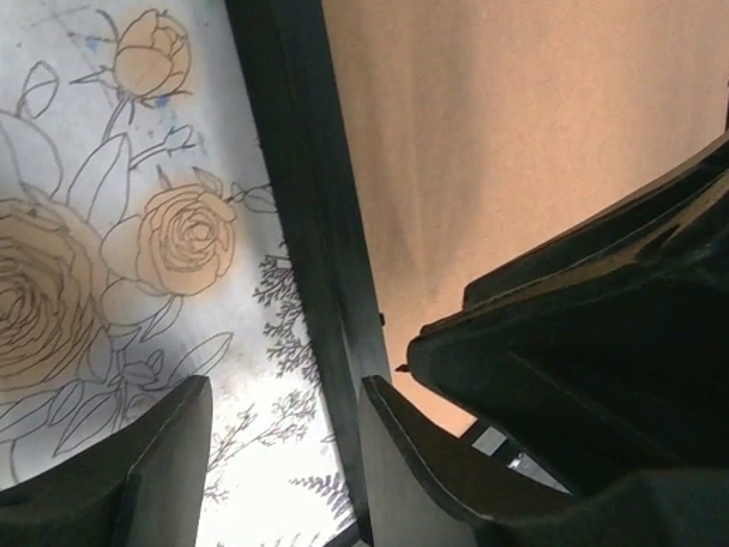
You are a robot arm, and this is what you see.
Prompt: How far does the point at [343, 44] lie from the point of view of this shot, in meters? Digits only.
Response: 0.151

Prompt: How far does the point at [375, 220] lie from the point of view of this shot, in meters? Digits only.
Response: 0.172

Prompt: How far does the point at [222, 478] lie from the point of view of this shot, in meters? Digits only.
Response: 0.158

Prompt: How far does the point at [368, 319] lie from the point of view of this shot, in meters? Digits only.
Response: 0.172

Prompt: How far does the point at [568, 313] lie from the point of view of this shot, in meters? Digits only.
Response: 0.123

